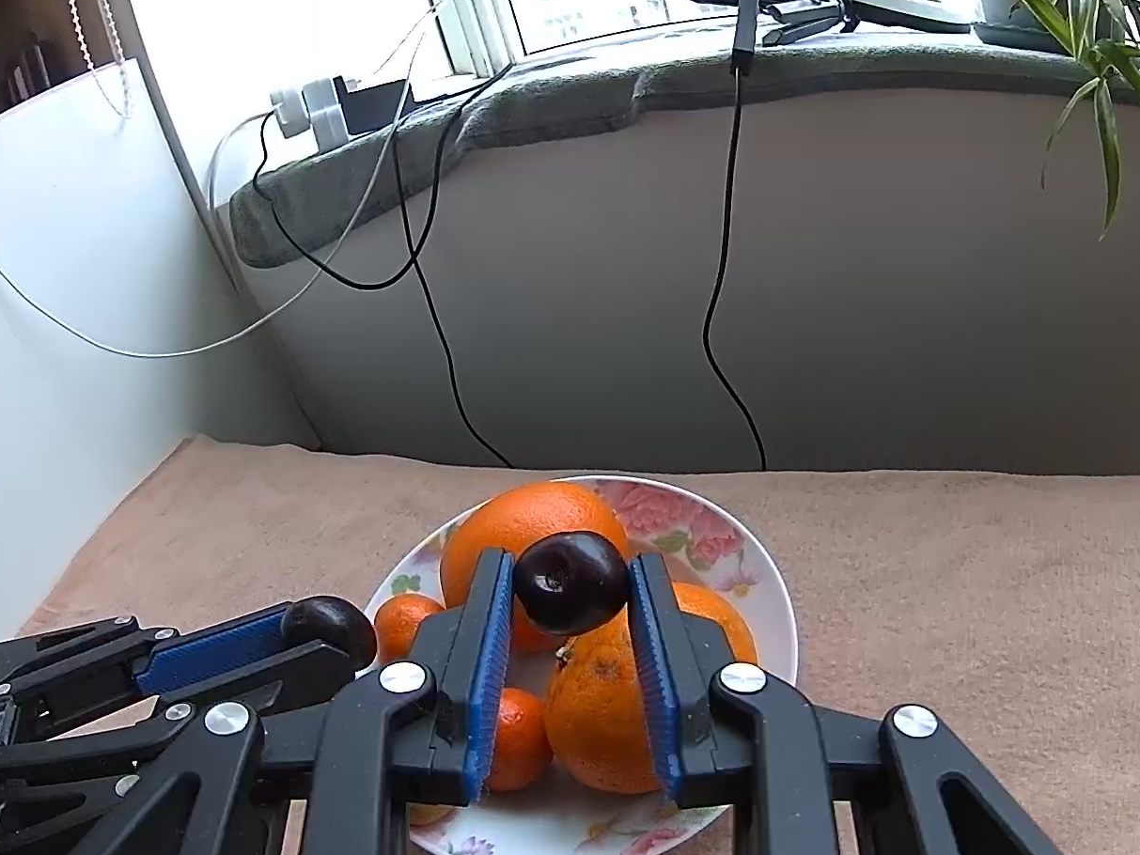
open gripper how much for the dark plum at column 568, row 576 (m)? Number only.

0.022

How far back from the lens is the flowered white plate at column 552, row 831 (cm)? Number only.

15.6

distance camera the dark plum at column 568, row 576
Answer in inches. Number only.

4.4

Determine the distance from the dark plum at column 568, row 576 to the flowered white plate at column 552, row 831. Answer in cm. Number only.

11.4

